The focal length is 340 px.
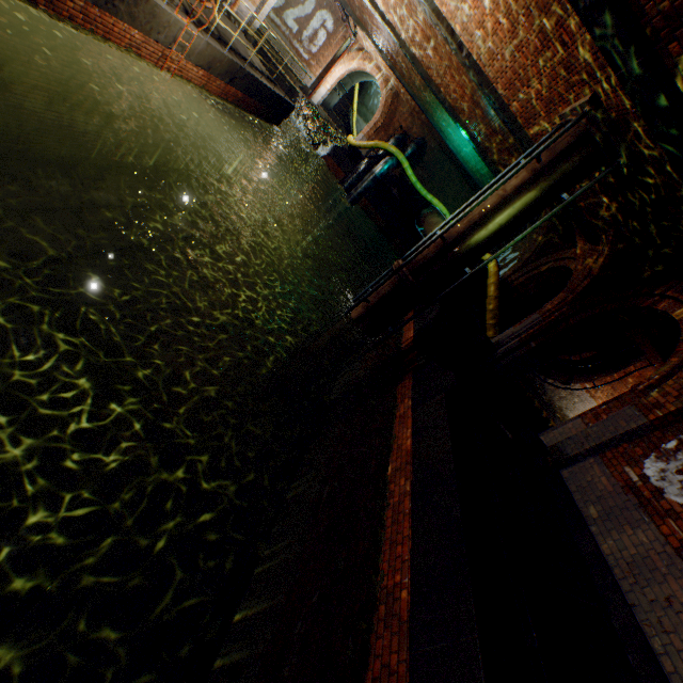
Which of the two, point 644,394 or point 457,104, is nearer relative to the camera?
point 644,394

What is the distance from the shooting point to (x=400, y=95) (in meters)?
20.7

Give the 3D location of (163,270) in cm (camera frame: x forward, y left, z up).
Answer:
(1065, 554, 221)

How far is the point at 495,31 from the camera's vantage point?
6836 mm

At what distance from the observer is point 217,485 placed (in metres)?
7.29

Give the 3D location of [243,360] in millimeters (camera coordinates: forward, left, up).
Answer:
(10773, 3081, -589)

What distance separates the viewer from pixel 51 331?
272 inches

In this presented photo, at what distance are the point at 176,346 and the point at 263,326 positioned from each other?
13.0 ft

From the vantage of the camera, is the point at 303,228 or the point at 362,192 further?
the point at 303,228

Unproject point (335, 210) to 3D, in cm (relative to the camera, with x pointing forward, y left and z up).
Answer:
(1914, 33, 733)

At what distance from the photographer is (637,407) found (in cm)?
564

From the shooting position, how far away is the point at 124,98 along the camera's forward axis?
346 inches

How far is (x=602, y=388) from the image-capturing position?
50.0 feet

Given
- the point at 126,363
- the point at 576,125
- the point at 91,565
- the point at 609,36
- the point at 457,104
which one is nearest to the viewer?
the point at 609,36

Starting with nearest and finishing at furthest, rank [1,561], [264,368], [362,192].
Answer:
[1,561], [264,368], [362,192]

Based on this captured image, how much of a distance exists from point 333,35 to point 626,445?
25.3 m

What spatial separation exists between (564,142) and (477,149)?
7421 millimetres

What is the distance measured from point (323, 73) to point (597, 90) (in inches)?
811

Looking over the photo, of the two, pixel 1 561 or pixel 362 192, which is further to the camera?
pixel 362 192

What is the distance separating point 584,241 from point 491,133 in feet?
16.3

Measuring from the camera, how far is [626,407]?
578 centimetres

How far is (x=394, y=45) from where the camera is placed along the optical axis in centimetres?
1487

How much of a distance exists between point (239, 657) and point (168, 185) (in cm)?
1362
